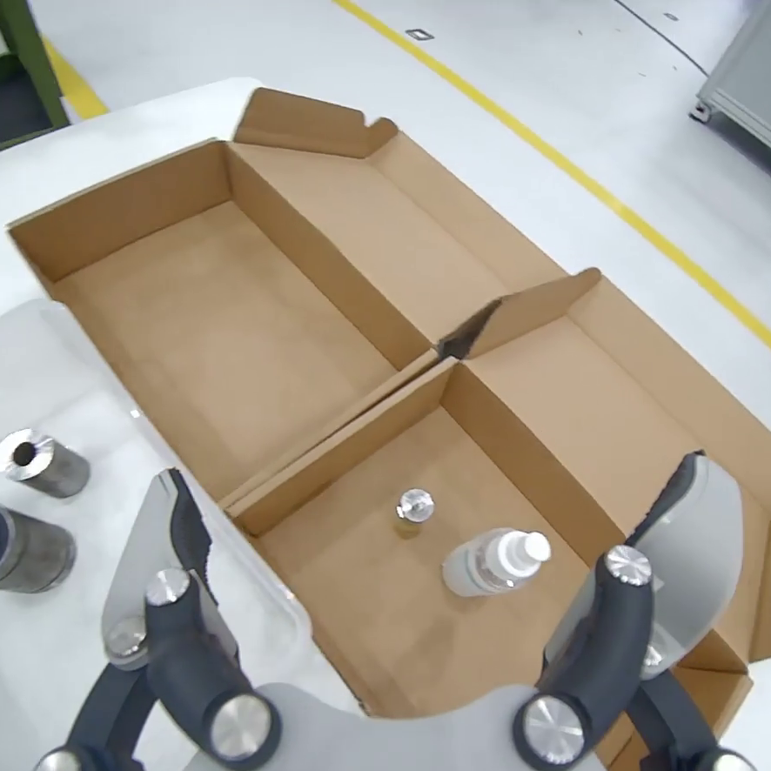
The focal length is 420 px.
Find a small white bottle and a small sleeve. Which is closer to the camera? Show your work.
Small white bottle: at (496, 562), depth ≈ 24.1 cm
Small sleeve: at (41, 465), depth ≈ 28.0 cm
Comparison: 24.1 < 28.0
Closer to the camera: small white bottle
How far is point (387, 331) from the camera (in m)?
0.38
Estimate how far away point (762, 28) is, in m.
1.46
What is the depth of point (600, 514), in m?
0.32
